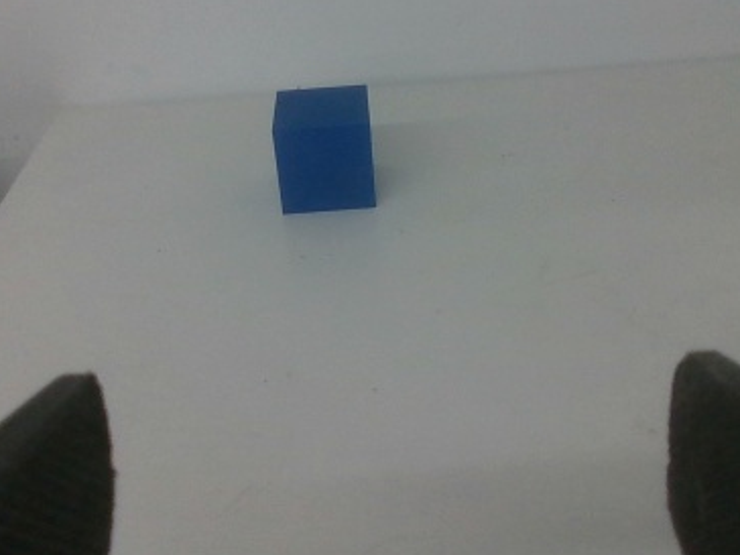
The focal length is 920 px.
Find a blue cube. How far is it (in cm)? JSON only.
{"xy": [320, 114], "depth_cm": 48.0}
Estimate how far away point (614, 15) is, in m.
0.62
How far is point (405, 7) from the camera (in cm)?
61.3
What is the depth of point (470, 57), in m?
0.63
